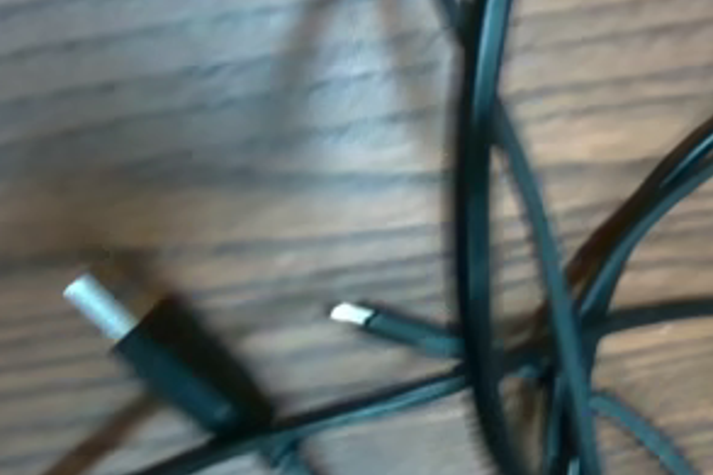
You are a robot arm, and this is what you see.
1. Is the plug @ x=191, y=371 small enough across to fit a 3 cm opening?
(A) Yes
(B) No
A
